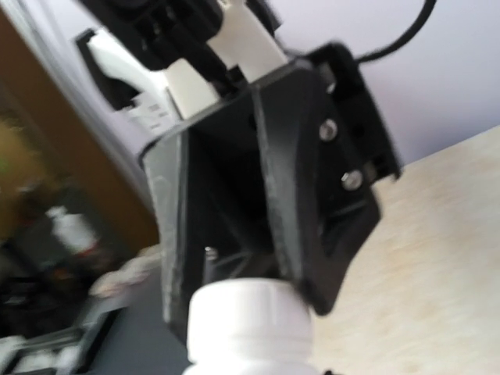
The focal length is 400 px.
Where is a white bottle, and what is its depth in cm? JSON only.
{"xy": [251, 327], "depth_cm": 8.1}
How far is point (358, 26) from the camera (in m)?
0.606
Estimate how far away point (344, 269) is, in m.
0.110
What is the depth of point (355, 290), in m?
0.503
